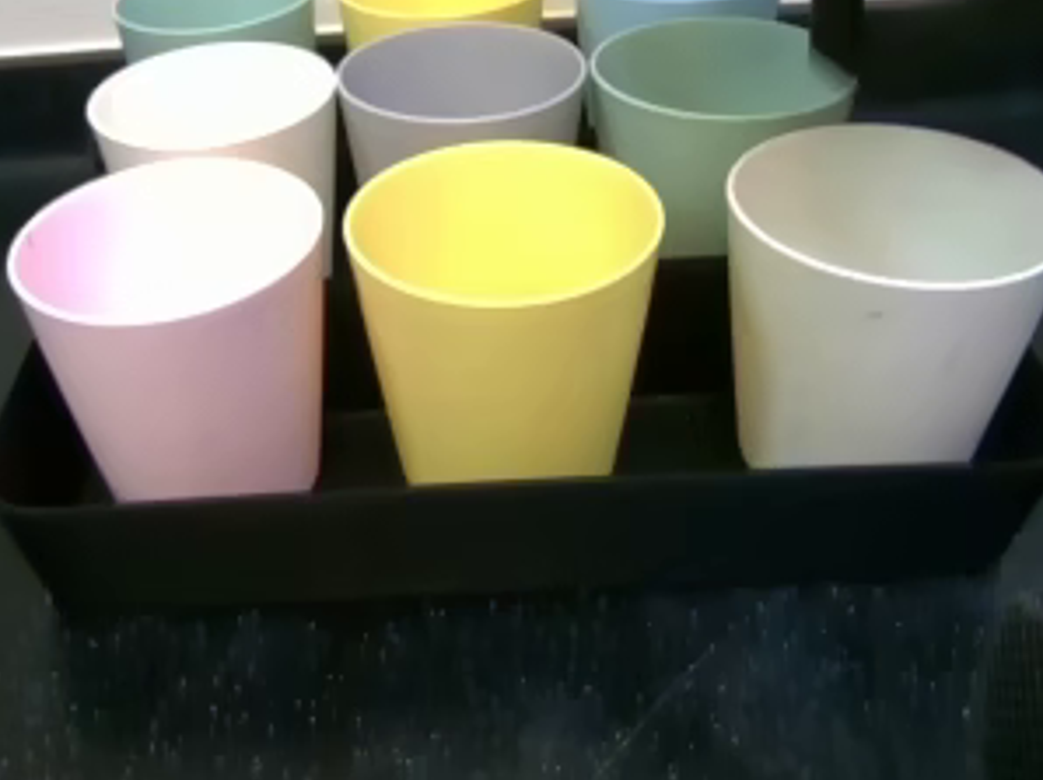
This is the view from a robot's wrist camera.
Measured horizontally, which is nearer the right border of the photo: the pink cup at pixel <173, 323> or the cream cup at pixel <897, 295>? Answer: the cream cup
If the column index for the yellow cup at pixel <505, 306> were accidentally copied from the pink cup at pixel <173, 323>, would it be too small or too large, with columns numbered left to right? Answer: too small
